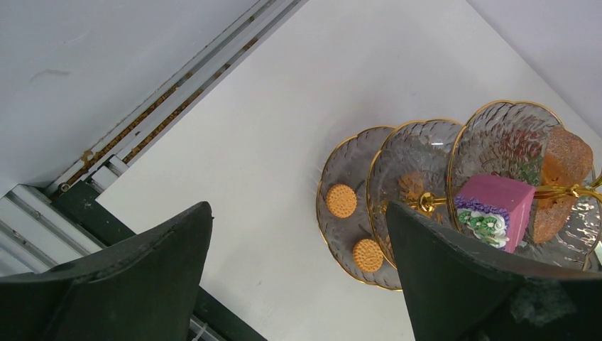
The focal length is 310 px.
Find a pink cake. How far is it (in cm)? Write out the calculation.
Pixel: (494, 198)
Endpoints: (457, 195), (528, 221)
Size in pixels = √((528 - 457)² + (221 - 195)²) = 76 px
True size ≈ 5.6 cm
Depth = focal length · true size / size in pixels = 310 · 5.6 / 76 = 22.8 cm
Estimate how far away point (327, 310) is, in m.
0.434
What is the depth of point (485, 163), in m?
0.245
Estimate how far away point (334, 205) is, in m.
0.447
